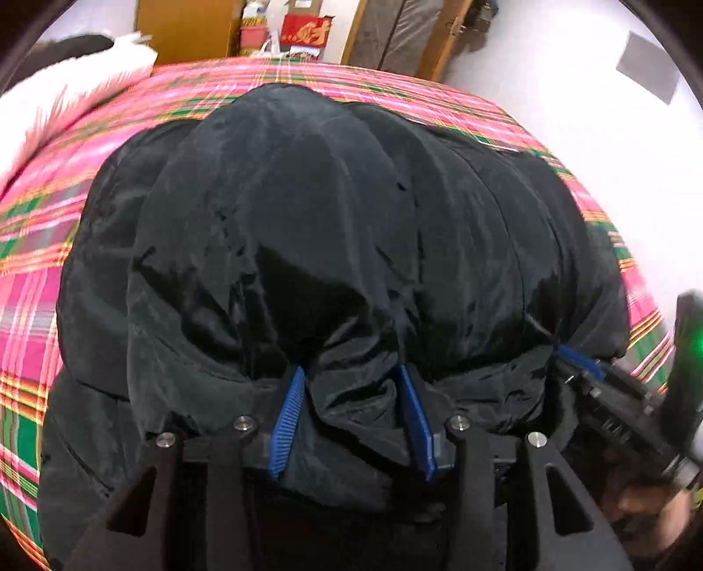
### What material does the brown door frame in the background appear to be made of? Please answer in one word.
Wood

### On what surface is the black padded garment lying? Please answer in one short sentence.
It is lying on a bed covered with a multicoloured plaid cloth.

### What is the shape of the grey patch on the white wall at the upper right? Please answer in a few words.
Four-sided, roughly square

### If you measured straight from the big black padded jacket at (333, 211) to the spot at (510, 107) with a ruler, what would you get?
Straight line: 2.085 meters.

